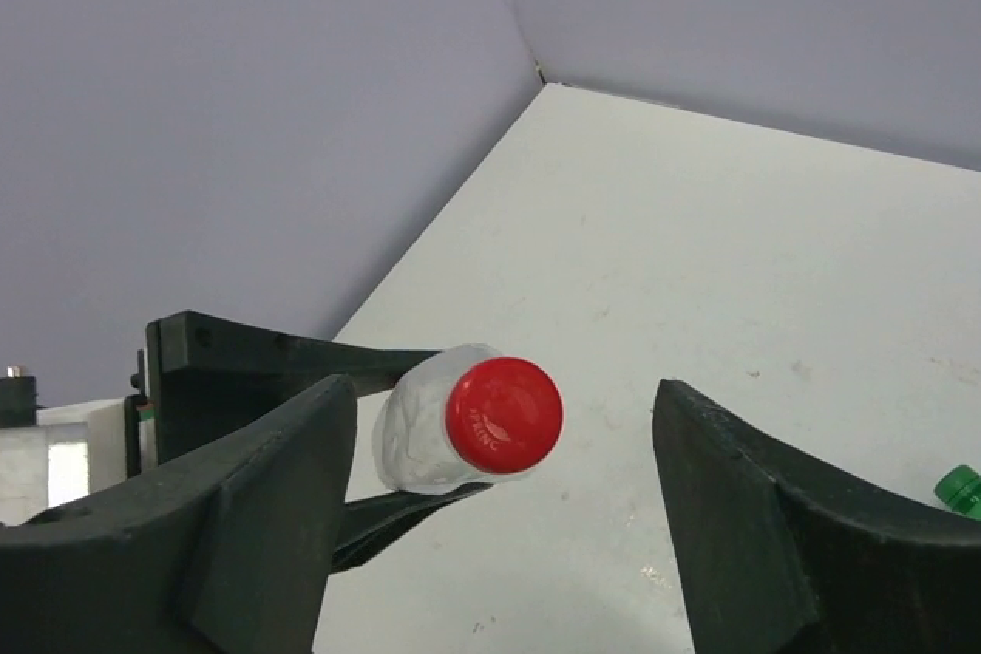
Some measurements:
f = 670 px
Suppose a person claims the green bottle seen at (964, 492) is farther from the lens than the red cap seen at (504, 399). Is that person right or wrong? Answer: right
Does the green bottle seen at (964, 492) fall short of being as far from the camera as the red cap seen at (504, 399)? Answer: no
